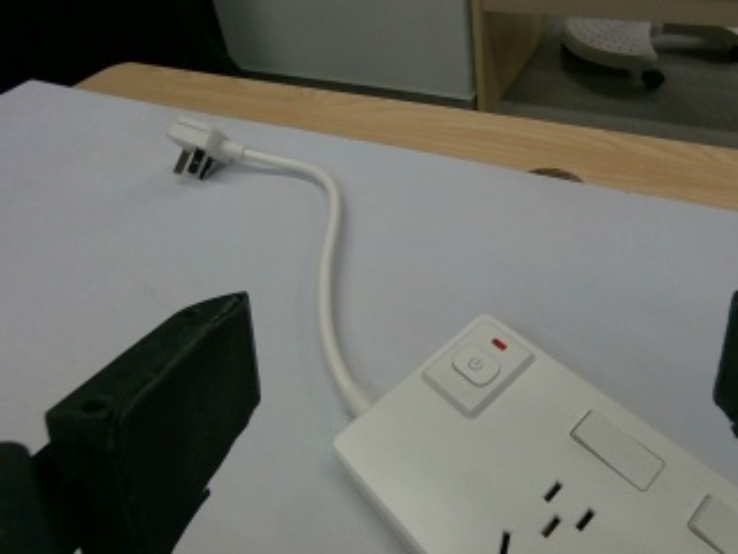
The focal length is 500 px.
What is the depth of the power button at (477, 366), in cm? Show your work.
Actual span ≈ 1.7 cm
Endpoints: (459, 352), (492, 378)
Span in the image = √((492 − 459)² + (378 − 352)²) = 42 px
Distance = focal length × actual span ÷ span in the image = 500 × 1.7 ÷ 42 = 20.2 cm
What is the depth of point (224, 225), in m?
0.319
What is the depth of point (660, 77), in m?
1.618
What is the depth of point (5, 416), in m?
0.234
